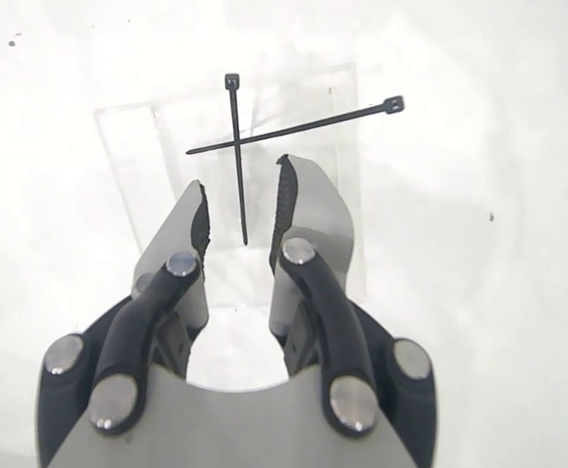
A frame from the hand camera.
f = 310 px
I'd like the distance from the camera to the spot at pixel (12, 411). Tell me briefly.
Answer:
The camera is 28 cm from the spot at pixel (12, 411).
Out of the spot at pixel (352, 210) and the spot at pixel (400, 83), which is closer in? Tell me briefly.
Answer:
It's the spot at pixel (400, 83).
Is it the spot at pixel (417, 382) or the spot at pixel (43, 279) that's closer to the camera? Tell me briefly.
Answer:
I'd say the spot at pixel (417, 382).
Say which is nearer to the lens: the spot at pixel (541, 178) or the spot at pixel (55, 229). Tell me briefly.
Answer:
The spot at pixel (541, 178) is closer to the camera.
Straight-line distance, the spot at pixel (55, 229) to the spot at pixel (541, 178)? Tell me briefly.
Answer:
Straight line: 25 cm.
